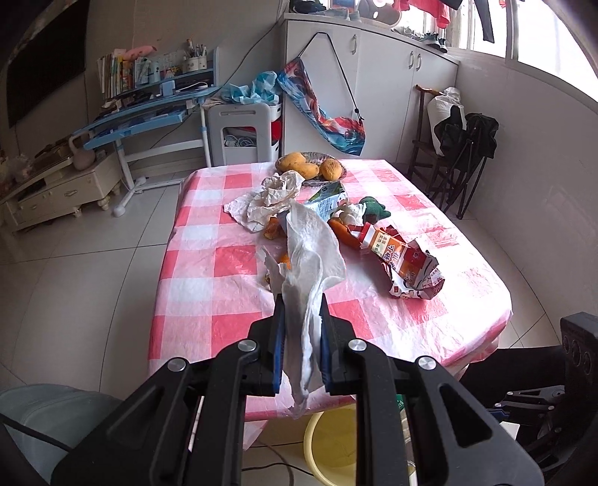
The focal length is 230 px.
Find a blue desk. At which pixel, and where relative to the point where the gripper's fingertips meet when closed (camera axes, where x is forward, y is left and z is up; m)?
(149,116), offset (0.637, 0.670, 0.610)

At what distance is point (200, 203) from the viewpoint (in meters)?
0.386

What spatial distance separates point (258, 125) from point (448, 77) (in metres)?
1.335

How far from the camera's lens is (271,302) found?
0.822 feet

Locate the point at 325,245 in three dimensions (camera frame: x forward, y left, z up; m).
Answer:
(0.123, -0.015, -0.001)

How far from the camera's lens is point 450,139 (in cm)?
91.1

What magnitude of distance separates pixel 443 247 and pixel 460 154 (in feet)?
3.159

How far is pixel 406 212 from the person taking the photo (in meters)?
0.398

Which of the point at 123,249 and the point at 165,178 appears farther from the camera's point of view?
the point at 165,178

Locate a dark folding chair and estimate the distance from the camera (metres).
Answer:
[459, 160], 0.951 metres

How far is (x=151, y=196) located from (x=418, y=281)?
1.452m

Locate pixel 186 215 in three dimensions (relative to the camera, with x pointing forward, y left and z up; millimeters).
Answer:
(358, 187, 47)

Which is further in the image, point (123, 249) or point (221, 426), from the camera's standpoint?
point (123, 249)

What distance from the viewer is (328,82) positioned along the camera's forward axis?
1.014 m

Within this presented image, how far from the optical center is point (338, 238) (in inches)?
13.17

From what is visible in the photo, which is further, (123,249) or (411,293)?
(123,249)

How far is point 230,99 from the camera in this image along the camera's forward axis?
0.996m

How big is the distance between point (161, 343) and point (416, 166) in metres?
1.705

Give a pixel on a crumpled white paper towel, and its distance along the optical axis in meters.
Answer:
(310, 257), 0.111 meters

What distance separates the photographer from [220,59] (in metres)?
0.986
